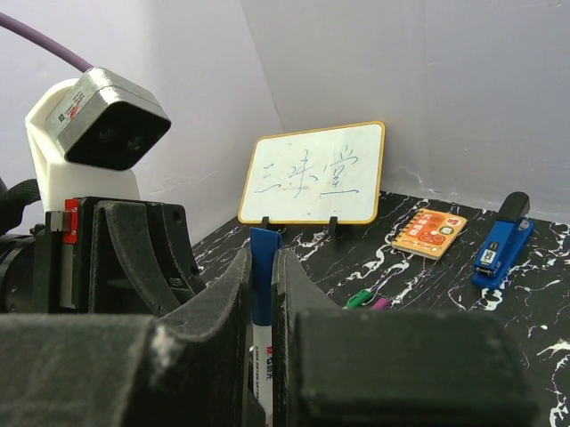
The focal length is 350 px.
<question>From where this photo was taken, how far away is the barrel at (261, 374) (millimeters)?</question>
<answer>151 millimeters</answer>
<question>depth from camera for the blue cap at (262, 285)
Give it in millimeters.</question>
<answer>142 millimeters</answer>
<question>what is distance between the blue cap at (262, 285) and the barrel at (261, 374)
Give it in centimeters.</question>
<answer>4.1 centimeters</answer>
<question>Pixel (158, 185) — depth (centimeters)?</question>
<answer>74.1 centimeters</answer>
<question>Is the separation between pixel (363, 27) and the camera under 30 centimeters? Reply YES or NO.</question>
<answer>NO</answer>
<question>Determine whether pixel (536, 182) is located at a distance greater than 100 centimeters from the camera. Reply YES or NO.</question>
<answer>NO</answer>
